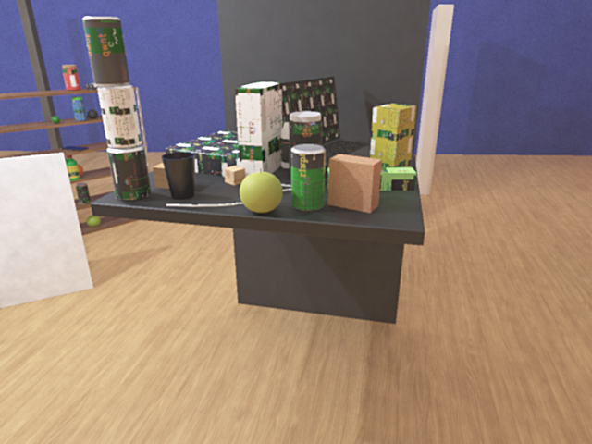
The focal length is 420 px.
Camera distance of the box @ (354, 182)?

82.2 centimetres

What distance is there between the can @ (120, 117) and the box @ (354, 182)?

48.0 centimetres

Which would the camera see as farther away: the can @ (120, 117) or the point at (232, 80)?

The point at (232, 80)

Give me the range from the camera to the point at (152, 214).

86.4 centimetres

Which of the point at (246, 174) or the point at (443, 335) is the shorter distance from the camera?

The point at (246, 174)

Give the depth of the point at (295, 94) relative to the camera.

119.9 centimetres

